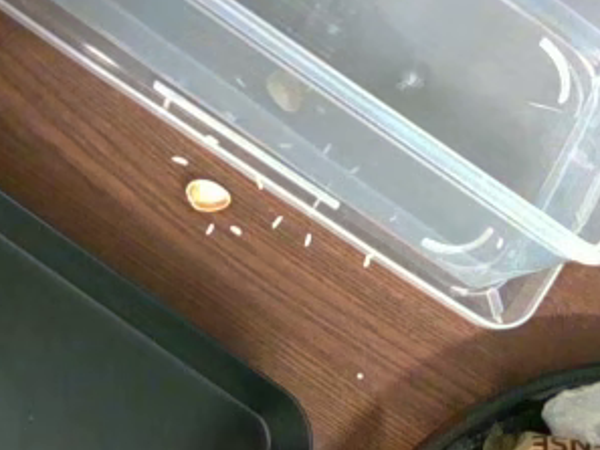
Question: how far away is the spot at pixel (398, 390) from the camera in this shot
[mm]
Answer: Its depth is about 302 mm.

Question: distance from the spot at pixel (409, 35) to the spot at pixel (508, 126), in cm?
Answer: Looks like 7.3 cm.

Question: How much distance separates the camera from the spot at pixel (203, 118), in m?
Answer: Roughly 0.321 m.

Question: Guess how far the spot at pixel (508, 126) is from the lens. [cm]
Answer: The depth is 35.9 cm.

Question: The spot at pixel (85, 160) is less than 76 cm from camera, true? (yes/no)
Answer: Yes.

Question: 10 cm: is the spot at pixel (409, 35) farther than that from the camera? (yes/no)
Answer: Yes.

